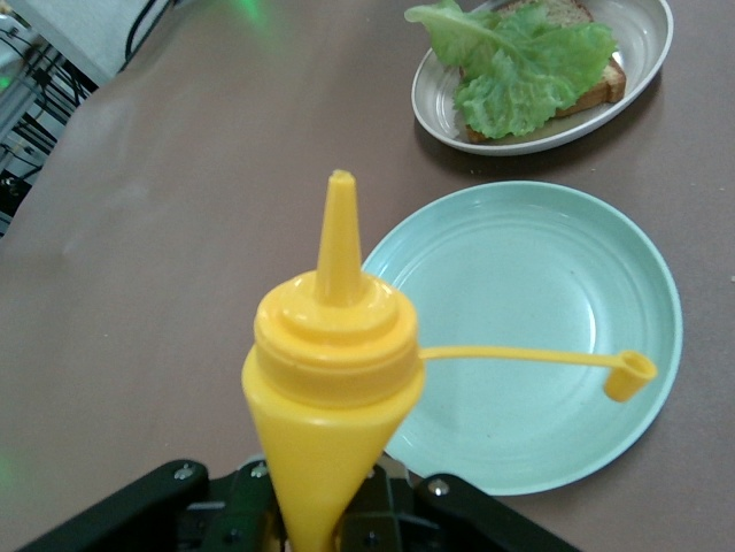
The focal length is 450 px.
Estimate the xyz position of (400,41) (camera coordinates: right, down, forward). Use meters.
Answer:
(0.034, -0.264, 0.495)

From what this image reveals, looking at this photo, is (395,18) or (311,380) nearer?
(311,380)

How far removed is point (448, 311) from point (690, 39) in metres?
0.278

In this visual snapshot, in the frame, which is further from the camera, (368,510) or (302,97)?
(302,97)

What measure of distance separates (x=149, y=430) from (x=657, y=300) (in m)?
0.385

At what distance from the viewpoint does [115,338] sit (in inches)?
17.89

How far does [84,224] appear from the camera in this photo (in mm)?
606

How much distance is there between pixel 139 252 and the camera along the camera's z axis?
512 mm

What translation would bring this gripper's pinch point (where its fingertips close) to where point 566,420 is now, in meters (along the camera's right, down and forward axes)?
(0.117, 0.017, 0.074)

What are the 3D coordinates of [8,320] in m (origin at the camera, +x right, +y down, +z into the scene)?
(-0.464, 0.054, 0.565)

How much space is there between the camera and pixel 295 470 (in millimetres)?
99

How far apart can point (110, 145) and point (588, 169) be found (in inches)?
27.39

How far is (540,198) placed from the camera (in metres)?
0.296

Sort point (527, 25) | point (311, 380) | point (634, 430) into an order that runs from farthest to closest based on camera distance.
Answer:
point (527, 25)
point (634, 430)
point (311, 380)

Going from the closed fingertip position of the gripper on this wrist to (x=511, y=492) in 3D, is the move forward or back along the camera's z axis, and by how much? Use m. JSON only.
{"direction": "forward", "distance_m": 0.052}

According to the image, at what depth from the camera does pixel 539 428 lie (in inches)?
9.54

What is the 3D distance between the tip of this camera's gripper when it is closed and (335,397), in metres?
0.074

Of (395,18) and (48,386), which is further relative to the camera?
(395,18)

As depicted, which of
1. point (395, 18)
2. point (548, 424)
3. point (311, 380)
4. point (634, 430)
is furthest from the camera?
point (395, 18)

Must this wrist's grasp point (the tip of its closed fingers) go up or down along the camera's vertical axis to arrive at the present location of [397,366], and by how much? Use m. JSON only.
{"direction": "up", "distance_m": 0.040}

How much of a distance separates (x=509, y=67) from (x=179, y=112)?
1.654 ft

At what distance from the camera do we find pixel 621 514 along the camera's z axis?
21.5 centimetres

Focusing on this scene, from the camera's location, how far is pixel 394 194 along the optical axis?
1.266 ft

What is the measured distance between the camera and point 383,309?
0.103 metres

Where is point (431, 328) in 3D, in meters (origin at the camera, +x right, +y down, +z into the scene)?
(0.041, 0.034, 0.301)

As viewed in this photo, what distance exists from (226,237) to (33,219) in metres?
0.442

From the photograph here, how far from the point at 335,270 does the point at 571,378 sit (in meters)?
0.199
